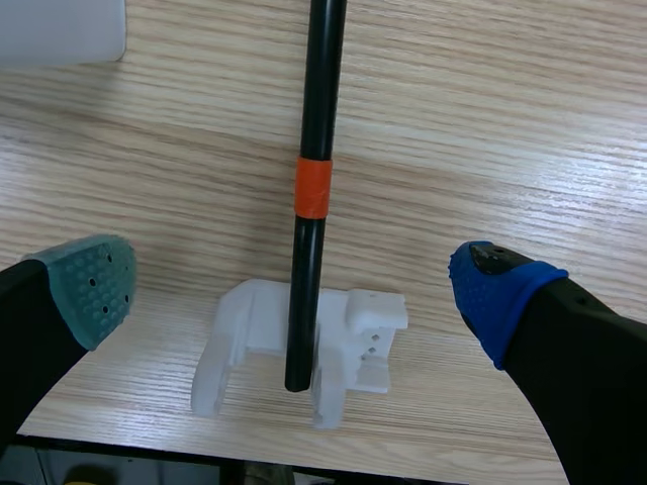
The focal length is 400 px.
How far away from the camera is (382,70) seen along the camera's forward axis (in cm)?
15.4

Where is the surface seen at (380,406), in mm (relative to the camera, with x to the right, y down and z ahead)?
(31, 100, 238)

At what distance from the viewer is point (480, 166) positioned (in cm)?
17.2

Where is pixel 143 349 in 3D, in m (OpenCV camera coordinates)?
(-0.103, 0.060, 0.216)

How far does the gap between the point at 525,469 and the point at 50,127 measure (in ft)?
1.113

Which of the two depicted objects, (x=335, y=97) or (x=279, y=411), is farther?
(x=279, y=411)

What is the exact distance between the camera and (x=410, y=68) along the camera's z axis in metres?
0.154

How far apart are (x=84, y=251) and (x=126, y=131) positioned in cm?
9.1

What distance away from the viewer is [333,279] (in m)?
0.197

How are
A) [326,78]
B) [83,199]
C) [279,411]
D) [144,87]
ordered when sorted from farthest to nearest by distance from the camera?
[279,411] > [83,199] > [144,87] > [326,78]

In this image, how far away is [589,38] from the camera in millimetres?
149

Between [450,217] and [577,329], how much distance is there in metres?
0.115

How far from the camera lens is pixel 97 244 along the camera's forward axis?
96mm

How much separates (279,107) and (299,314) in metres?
0.085

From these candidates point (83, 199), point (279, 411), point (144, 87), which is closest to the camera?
point (144, 87)

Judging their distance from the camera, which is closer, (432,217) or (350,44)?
(350,44)

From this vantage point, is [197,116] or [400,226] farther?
[400,226]

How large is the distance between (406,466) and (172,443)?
15.5 cm

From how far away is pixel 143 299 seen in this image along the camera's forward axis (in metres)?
0.201

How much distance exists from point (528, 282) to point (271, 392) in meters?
0.185

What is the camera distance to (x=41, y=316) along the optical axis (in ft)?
0.270

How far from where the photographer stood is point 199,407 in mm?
149

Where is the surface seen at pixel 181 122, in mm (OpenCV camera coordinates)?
(-61, -49, 162)
